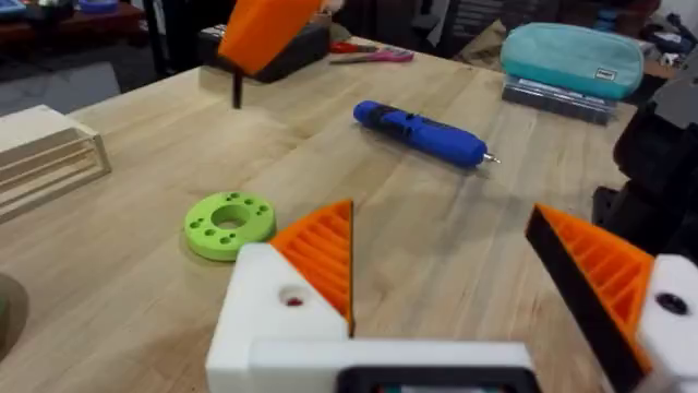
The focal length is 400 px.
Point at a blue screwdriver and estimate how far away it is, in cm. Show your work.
Position in the image: (420, 129)
Edge pixels: (353, 107), (496, 162)
Size in the image = sqrt((496 - 353)**2 + (162 - 107)**2) = 153 px
Actual size ~ 22.3 cm
Distance from the camera = focal length * actual size / size in the image = 400 * 22.3 / 153 = 58.3 cm
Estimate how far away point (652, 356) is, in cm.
9.9
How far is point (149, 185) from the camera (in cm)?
46.1
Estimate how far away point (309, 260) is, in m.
0.180
